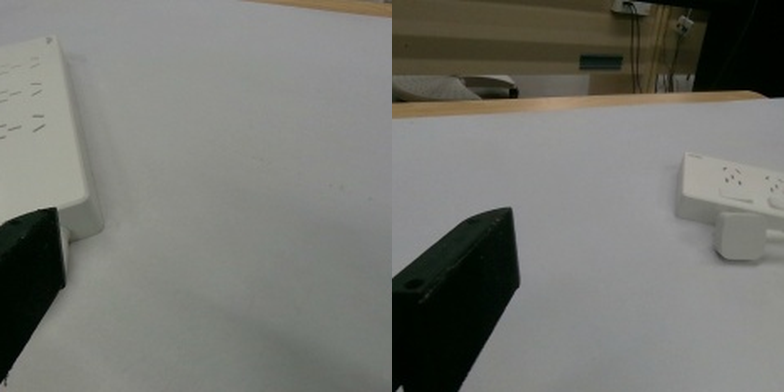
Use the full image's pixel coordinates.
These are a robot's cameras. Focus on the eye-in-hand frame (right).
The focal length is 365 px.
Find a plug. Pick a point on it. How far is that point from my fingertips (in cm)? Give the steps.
Where the fingertips would meet: at (666, 225), depth ≈ 11.4 cm
Plug: at (739, 235), depth ≈ 27.8 cm
Ahead = object depth - fingertip depth = 27.8 - 11.4 = 16.4 cm
Right of the fingertips ≈ 7.0 cm
Down from the fingertips ≈ 1.9 cm
Distance = √(ahead² + right² + down²) = √(16.4² + 7.0² + 1.9²) = 17.9 cm
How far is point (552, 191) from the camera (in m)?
0.323
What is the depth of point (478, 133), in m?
0.387
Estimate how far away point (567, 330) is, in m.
0.210
